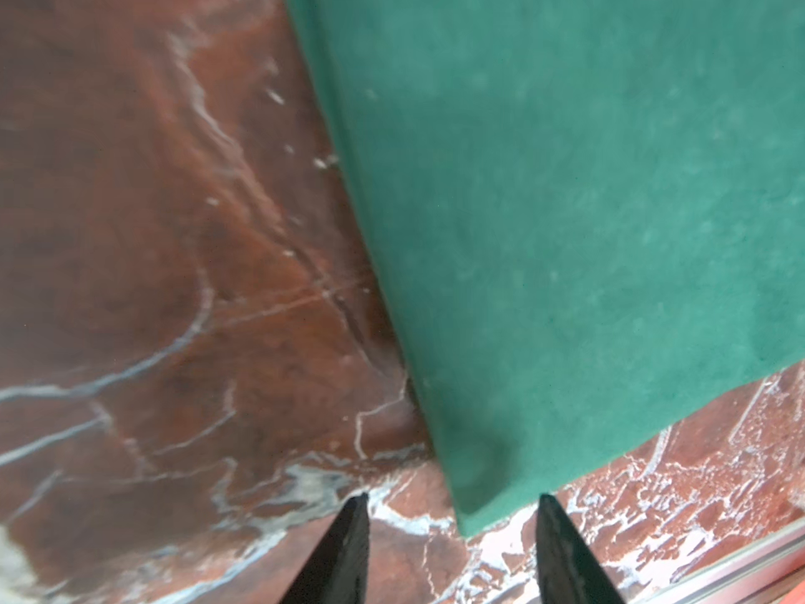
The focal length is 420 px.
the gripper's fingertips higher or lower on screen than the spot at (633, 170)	Lower.
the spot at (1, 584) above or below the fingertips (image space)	Below.
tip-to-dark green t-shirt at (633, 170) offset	36 millimetres to the right; 70 millimetres up; 18 millimetres forward.
